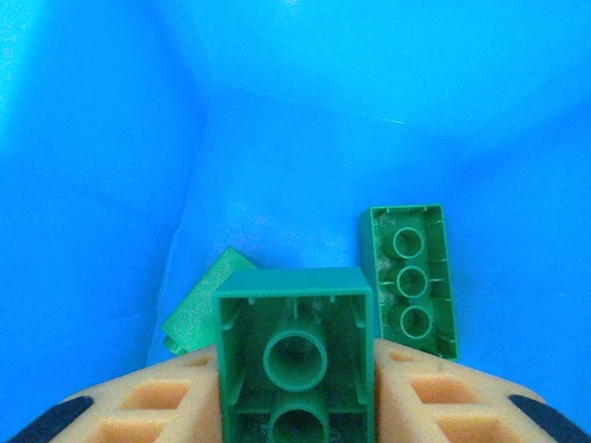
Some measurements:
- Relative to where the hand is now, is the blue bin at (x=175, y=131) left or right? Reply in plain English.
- In this image, the blue bin at (x=175, y=131) sits on the gripper's left.
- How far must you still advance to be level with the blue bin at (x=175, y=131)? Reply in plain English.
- In the pointing direction, the distance still to close between the jaws and the blue bin at (x=175, y=131) is 7.0cm.
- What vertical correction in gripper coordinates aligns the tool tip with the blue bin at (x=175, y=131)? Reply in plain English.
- The up/down move of the end effector in its own frame that lines it up with the blue bin at (x=175, y=131) is 4.5cm up.
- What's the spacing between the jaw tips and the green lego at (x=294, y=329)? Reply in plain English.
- The distance from the fingertips to the green lego at (x=294, y=329) is 2.1cm.
